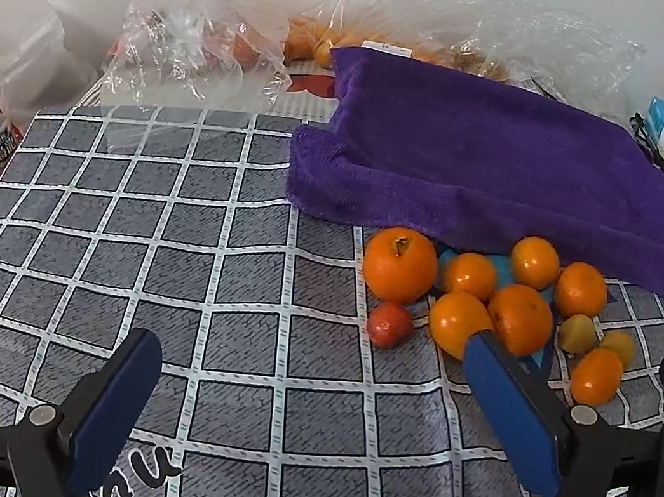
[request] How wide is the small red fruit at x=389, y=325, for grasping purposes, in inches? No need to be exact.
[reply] 1 in
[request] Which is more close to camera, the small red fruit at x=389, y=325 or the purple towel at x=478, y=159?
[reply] the small red fruit
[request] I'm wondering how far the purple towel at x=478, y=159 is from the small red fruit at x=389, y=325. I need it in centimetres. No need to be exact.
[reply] 20 cm
